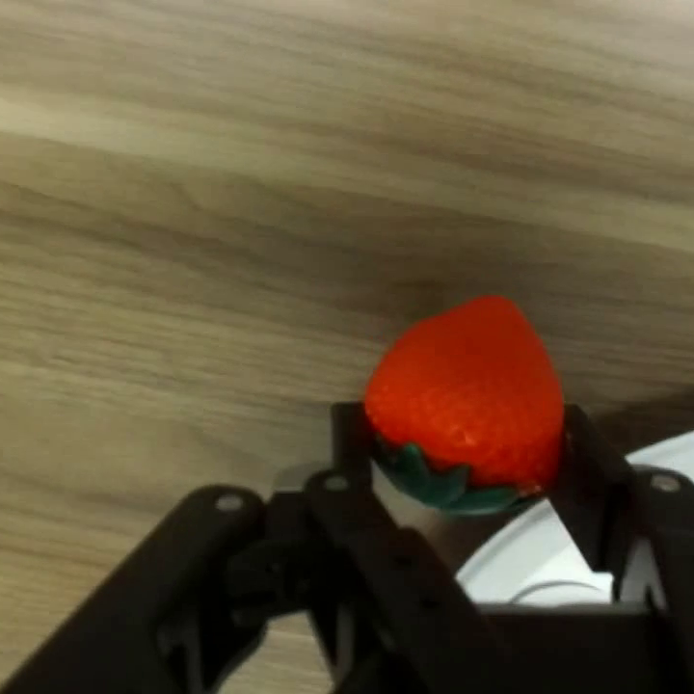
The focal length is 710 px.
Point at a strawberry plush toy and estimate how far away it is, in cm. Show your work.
Pixel: (466, 391)
Endpoints: (426, 319), (503, 509)
Size in the image = √((503 − 426)² + (509 − 319)²) = 205 px
True size ≈ 4.4 cm
Depth = focal length × true size / size in the image = 710 × 4.4 / 205 = 15.2 cm
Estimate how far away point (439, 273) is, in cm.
18.3
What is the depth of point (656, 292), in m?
0.184
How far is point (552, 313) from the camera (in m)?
0.187
